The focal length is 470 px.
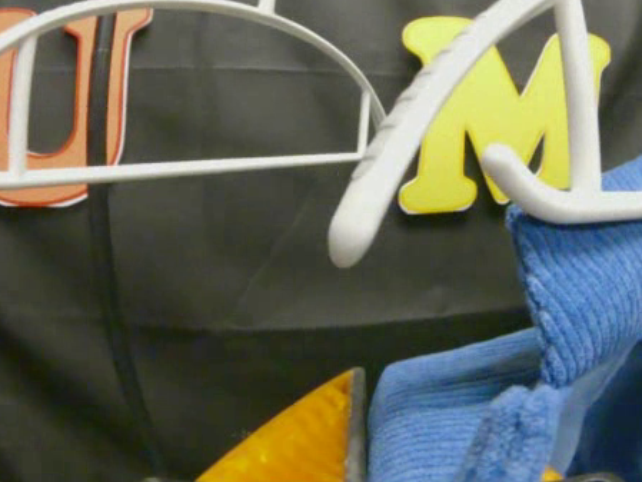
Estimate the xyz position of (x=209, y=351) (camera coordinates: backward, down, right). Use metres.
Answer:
(-0.573, 0.166, -0.147)

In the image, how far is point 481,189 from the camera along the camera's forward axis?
0.579 metres

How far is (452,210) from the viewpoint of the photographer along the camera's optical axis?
580mm

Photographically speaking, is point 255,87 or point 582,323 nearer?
point 582,323

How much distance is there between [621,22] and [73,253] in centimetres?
87.9

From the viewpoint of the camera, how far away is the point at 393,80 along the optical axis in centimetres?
52.8

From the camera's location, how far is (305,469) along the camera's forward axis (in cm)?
9.2

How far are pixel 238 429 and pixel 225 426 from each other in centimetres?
1.9

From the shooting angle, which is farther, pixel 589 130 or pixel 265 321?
pixel 265 321

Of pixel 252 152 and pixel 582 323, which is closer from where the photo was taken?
pixel 582 323

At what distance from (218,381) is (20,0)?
2.035 ft

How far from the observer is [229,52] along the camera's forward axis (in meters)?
0.489

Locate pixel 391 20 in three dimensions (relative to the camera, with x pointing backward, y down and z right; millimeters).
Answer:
(-504, -311, 83)

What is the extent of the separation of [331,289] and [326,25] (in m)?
0.374

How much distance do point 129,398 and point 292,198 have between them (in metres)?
0.318

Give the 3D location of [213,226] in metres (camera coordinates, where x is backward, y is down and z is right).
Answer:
(-0.538, -0.017, -0.129)

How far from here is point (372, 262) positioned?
1.901 ft

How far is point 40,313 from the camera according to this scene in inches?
20.61

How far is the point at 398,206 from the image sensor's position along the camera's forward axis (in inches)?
22.40

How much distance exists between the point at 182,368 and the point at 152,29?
1.584 feet

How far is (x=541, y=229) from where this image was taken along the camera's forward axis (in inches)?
3.38

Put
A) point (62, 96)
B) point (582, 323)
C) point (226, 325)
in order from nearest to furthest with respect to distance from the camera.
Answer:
1. point (582, 323)
2. point (62, 96)
3. point (226, 325)

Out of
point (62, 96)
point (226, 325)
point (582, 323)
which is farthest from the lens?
point (226, 325)
